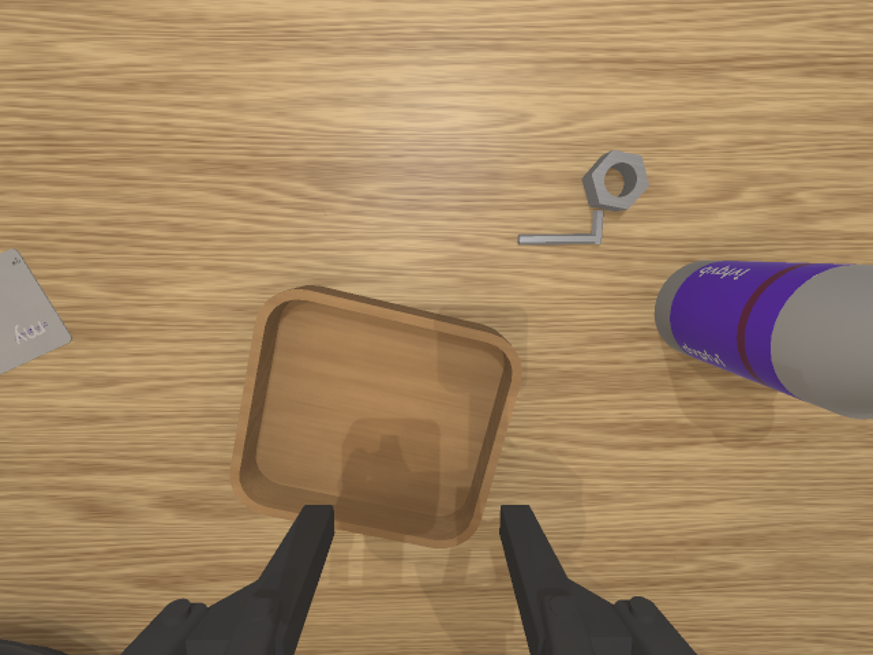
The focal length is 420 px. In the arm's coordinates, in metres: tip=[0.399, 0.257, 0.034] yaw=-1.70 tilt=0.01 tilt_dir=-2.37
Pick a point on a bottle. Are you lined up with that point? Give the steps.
Bottle: pixel (778, 326)
Spot straight below the gripper: (420, 384)
Error right in the image: about 0.129 m
Error up in the image: about 0.047 m
Image right, in the arm's axes = (cos(yaw), sin(yaw)) = (cos(-1.70), sin(-1.70)) = (-0.129, -0.992)
Image up, in the arm's axes = (-sin(yaw), cos(yaw)) = (0.992, -0.129)
Move = error right * image right + error up * image up = 0.129 * (-0.129, -0.992) + 0.047 * (0.992, -0.129) = (0.030, -0.134) m
New position = tip + move = (0.399, 0.257) + (0.030, -0.134) = (0.429, 0.123) m
Distance to move = sqrt(0.030^2 + (-0.134)^2) = 0.137 m
Lined up (within 0.02 m)? 0.137 >= 0.02, so no
